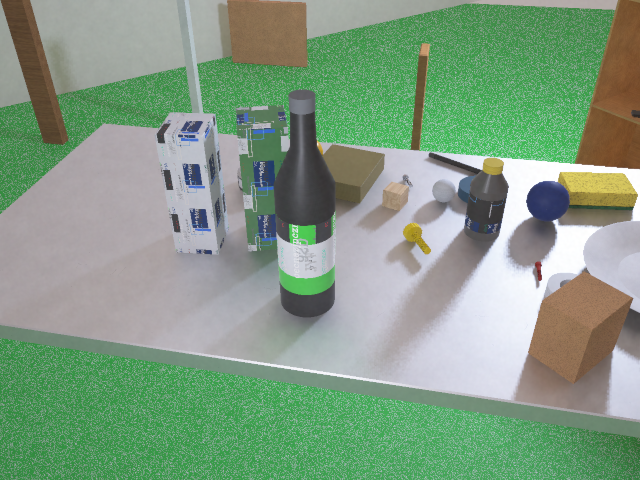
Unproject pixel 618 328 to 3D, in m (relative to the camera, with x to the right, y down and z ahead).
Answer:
(0.360, 0.107, 0.737)

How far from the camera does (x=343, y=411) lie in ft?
5.554

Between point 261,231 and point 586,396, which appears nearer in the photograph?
point 586,396

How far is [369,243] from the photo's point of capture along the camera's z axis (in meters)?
0.961

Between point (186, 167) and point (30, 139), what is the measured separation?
8.505 ft

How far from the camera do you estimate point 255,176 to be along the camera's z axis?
87.0 centimetres

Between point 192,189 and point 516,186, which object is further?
point 516,186

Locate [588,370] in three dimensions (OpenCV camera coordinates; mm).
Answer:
(325, 158, 740)

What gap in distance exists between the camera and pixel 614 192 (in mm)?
1017

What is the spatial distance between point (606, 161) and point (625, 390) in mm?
1526

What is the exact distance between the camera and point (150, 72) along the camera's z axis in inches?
149.22

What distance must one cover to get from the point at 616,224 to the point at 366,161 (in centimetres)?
42.6

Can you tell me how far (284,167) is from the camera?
2.364 ft

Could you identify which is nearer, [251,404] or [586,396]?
[586,396]

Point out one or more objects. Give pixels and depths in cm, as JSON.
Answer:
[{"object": "bolt", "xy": [415, 236], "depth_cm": 94.3}, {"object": "box", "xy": [193, 181], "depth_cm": 86.6}]

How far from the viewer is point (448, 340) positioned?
2.583 feet

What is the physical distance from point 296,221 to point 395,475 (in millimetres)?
1028

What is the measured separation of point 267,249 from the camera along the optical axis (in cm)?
94.8
